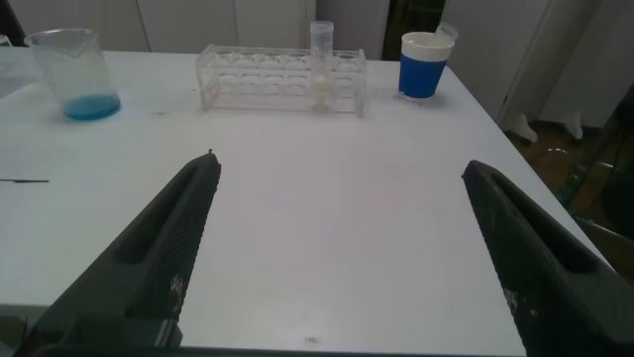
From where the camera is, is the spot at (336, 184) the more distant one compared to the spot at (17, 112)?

No

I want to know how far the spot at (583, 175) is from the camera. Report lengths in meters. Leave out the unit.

1.015

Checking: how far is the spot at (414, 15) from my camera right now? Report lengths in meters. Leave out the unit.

2.416

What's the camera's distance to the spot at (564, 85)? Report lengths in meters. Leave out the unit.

1.705

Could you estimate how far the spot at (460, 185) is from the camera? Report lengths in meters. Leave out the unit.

0.365

